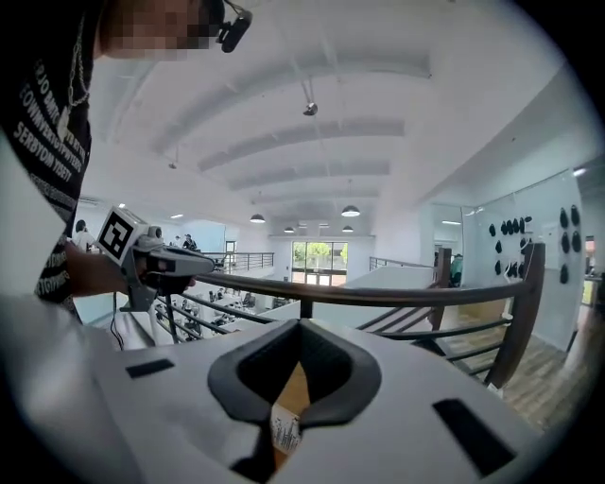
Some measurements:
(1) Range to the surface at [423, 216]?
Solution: ~2.44 m
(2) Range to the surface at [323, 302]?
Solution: ~0.64 m
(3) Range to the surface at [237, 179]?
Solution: ~4.51 m
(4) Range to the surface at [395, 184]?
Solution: ~3.13 m
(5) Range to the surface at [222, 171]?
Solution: ~3.93 m
